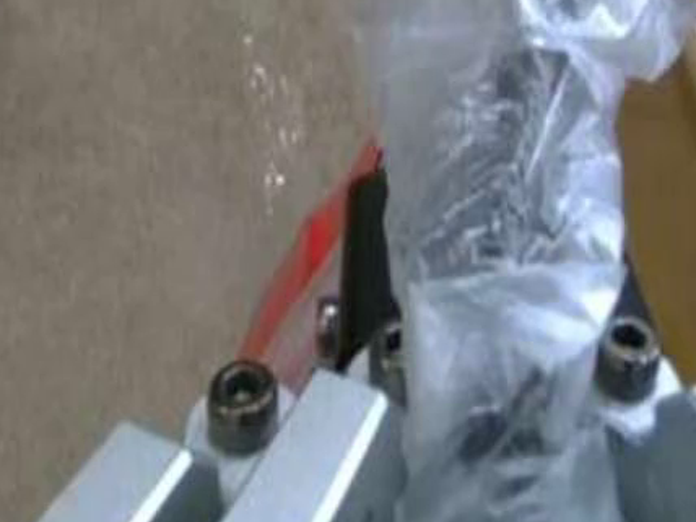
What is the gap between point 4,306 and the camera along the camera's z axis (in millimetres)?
480

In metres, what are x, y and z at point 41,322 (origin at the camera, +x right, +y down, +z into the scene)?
(-0.181, 0.026, 0.484)

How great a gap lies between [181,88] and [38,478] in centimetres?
21.6

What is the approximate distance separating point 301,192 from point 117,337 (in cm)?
14.6

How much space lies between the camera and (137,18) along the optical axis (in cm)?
56.9

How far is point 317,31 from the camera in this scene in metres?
0.614

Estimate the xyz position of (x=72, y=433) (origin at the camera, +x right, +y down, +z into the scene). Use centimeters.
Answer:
(-15.6, 7.2, 46.9)

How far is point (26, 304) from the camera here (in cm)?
48.4

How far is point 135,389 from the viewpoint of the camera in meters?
0.488

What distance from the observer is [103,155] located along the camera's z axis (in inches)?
20.83

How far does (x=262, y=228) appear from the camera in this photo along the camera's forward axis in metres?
0.546

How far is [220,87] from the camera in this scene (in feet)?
1.877

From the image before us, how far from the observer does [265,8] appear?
0.606 metres

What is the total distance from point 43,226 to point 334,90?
219 mm

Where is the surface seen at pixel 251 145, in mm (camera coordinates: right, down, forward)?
(-68, -62, 564)

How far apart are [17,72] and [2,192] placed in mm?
68
